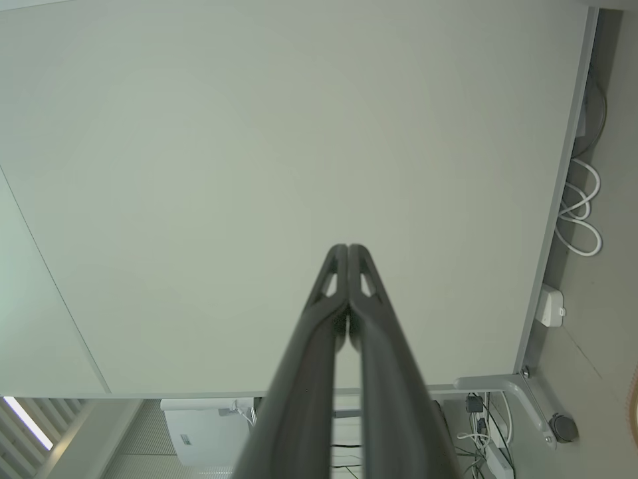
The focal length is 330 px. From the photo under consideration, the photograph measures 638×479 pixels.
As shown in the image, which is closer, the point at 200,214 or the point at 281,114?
the point at 281,114

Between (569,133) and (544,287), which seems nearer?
(569,133)

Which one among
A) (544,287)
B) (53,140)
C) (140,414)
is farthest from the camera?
(140,414)

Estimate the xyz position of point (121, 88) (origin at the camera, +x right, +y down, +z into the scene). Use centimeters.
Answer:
(-34.3, -26.4, 60.0)

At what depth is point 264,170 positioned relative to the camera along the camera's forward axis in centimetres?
64.8

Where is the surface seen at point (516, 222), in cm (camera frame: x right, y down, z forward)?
(41.6, -3.5, 65.8)

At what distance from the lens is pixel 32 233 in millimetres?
739

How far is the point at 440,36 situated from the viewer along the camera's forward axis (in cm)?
52.3

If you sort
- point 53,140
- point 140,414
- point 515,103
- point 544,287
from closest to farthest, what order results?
point 515,103
point 53,140
point 544,287
point 140,414

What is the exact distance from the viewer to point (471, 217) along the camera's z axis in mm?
661

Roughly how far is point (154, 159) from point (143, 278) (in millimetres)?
283

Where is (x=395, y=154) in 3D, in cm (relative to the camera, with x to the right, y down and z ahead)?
(14.4, -16.0, 61.5)

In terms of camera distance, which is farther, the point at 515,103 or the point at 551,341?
the point at 551,341

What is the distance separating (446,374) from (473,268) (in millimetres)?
344

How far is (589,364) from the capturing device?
651mm

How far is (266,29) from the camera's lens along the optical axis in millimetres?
542

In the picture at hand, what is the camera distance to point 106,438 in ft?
7.369

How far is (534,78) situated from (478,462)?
56.26 inches

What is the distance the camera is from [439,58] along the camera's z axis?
53.8cm

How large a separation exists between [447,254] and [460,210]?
10.5 cm

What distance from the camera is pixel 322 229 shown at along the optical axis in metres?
0.696

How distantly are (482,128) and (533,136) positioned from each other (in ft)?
0.332

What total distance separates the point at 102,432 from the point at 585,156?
9.592 ft
